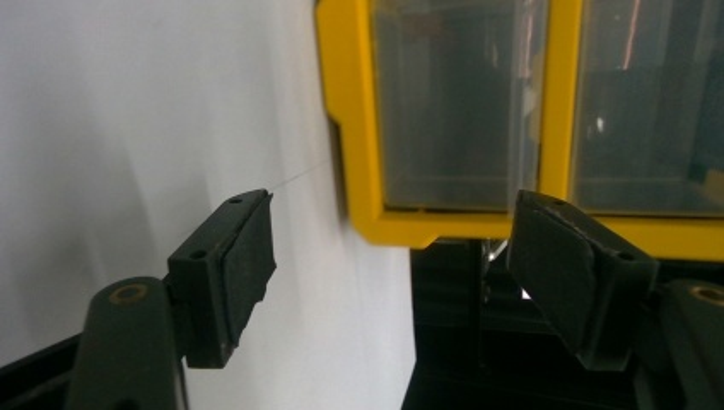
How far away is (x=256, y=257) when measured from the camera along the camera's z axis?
3.49 inches

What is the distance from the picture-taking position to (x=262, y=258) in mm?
93

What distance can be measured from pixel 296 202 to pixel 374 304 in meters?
0.142

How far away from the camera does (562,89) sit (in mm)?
163

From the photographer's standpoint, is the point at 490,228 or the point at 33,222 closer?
the point at 33,222

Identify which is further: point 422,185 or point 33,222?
point 422,185

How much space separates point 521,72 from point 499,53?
16mm

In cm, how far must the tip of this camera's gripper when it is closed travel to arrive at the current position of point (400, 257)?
25.9

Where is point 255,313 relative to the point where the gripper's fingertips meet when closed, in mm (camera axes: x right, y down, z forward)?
(-51, 36, 34)

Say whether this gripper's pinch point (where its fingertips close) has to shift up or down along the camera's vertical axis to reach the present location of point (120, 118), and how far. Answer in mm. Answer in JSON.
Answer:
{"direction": "up", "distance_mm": 28}

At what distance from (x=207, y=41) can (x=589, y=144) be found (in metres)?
0.165

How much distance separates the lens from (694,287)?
6.4cm

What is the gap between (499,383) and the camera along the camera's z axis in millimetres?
977

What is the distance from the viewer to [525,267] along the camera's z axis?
3.75 inches

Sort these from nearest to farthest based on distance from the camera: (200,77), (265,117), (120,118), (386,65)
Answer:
1. (120,118)
2. (200,77)
3. (265,117)
4. (386,65)

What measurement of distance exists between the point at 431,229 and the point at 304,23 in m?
0.122

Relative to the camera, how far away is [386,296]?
31.7 cm

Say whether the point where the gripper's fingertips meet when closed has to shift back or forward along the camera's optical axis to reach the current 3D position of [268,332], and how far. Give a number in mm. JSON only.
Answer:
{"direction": "forward", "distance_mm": 43}

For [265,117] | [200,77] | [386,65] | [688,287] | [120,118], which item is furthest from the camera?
[386,65]

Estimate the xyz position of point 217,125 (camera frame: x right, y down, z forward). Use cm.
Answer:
(-4.9, -2.7, 12.6)

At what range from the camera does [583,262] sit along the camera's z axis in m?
0.075

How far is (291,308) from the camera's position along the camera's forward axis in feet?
0.563

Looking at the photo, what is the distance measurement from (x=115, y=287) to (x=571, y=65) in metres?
0.180

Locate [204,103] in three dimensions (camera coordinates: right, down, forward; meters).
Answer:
(-0.051, -0.033, 0.120)

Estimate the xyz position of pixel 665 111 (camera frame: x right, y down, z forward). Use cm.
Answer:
(13.1, -4.0, 15.9)

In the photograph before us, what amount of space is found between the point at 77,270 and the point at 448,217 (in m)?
0.160

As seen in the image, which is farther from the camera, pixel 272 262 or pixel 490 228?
pixel 490 228
